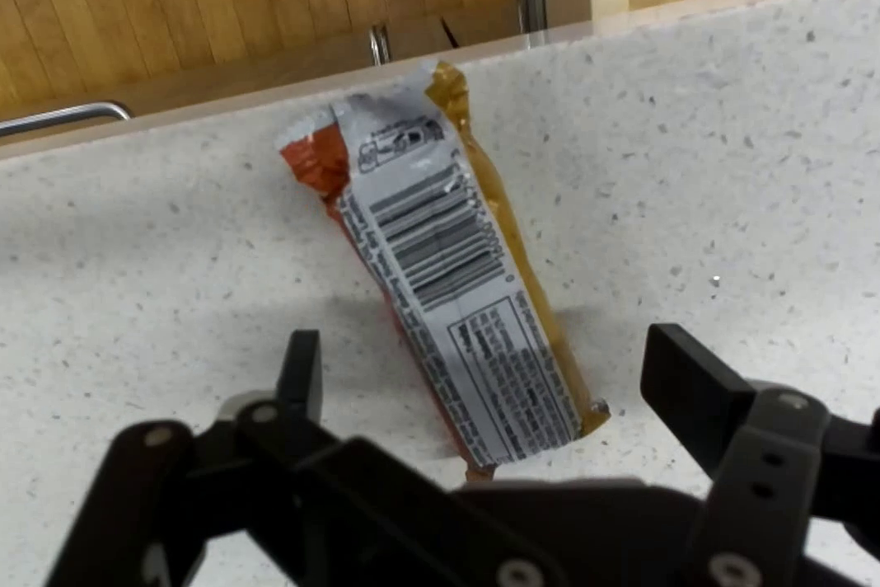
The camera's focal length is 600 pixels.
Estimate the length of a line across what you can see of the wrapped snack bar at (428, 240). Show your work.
Physical size ≈ 11.3 cm
Edges: (362, 92), (525, 458)
Apparent size = √((525 − 362)² + (458 − 92)²) = 401 px
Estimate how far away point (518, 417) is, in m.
0.171
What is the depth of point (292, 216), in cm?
17.4
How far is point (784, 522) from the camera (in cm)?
7.6
